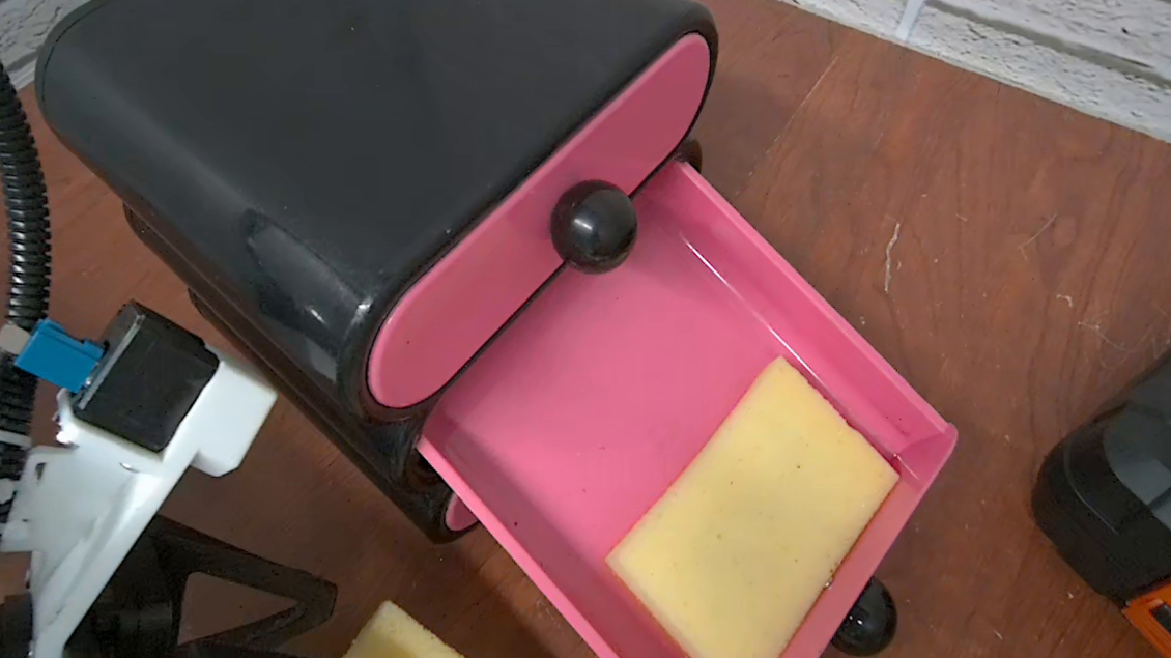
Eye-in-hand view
Operator: To find the yellow sponge in a copy of this photo flipped top-to-bottom, should you look on the right or left?
Robot: Right.
Operator: Reading the photo left to right like a line of English text, do you come to the yellow sponge before or after the photo's centre?
Robot: After.
